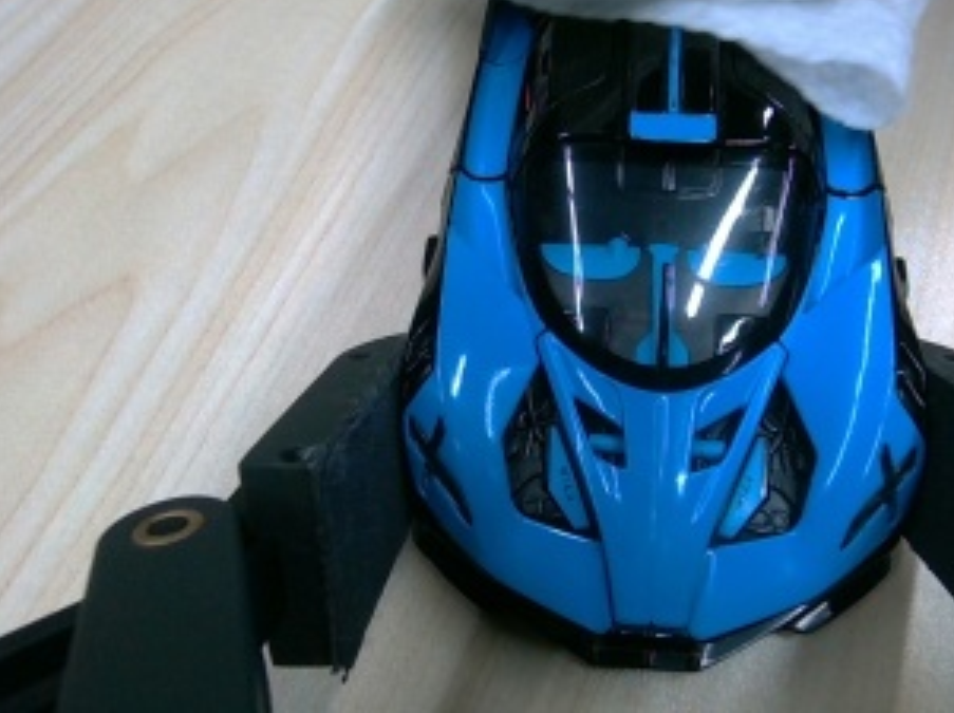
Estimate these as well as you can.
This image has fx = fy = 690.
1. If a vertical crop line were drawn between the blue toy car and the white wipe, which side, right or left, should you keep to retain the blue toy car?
left
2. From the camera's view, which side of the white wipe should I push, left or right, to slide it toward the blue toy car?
right
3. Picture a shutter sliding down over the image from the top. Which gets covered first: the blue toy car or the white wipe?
the white wipe
